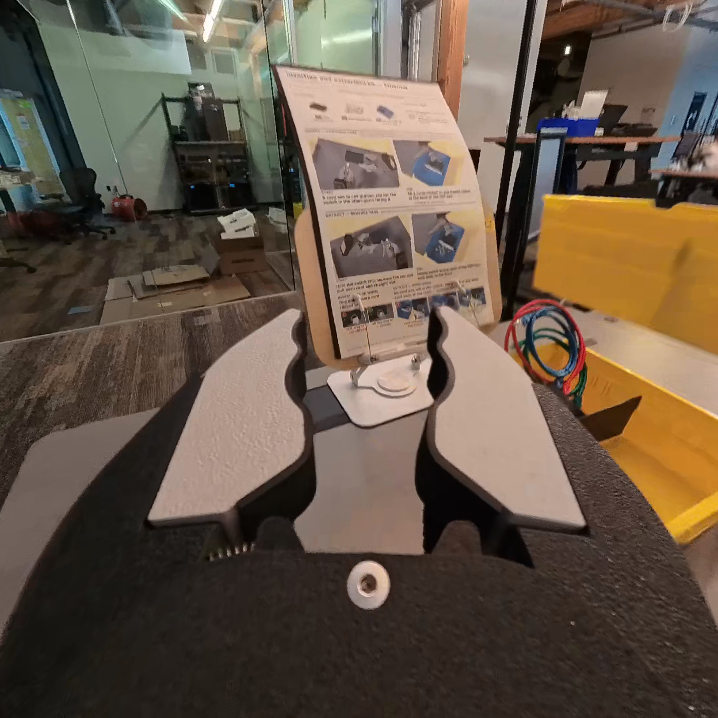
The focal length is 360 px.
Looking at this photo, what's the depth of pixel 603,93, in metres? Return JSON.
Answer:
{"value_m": 1.933}
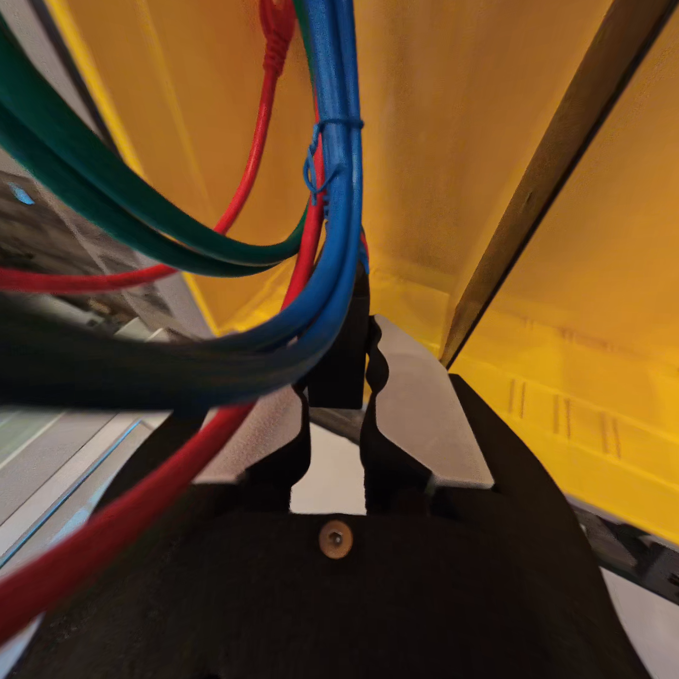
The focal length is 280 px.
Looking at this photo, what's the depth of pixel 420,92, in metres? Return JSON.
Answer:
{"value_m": 0.136}
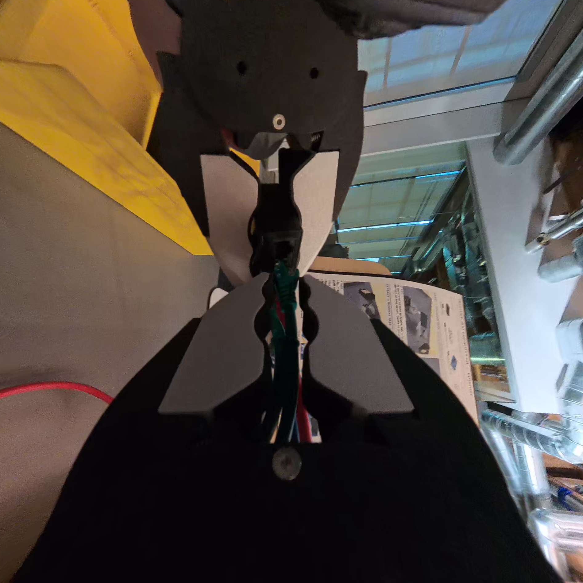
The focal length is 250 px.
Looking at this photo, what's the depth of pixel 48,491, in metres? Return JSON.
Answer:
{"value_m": 0.211}
